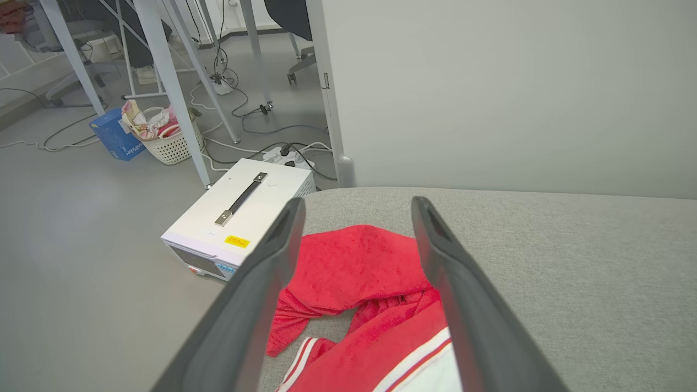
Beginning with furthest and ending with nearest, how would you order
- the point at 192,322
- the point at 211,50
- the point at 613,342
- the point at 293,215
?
the point at 211,50
the point at 192,322
the point at 613,342
the point at 293,215

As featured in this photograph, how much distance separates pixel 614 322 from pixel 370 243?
9.65 inches

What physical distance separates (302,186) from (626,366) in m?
0.674

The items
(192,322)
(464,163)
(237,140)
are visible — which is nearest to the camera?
(464,163)

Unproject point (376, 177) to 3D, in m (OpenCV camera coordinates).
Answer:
(0.075, -0.051, 0.707)

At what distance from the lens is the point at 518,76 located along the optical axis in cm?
45.7

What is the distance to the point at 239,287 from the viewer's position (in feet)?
0.222

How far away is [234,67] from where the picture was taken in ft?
6.711

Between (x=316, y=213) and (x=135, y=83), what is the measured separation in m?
2.259

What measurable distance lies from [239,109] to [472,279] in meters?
1.655

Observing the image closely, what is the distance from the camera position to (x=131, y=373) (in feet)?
2.054

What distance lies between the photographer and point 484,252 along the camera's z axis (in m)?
0.318

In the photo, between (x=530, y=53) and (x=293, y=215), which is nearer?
(x=293, y=215)

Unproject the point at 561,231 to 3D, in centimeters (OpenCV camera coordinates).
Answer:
(26.6, 4.4, 33.0)

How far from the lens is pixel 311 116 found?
4.498 ft

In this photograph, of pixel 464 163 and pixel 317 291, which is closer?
pixel 317 291

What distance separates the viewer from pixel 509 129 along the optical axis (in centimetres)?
52.9

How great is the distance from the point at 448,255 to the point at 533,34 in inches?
19.84

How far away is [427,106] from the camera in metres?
0.537

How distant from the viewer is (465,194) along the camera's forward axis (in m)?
0.415

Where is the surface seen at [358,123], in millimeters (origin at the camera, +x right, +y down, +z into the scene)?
(22, -167, 605)

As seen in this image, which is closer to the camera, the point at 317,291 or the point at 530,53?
the point at 317,291

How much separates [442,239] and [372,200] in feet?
1.094
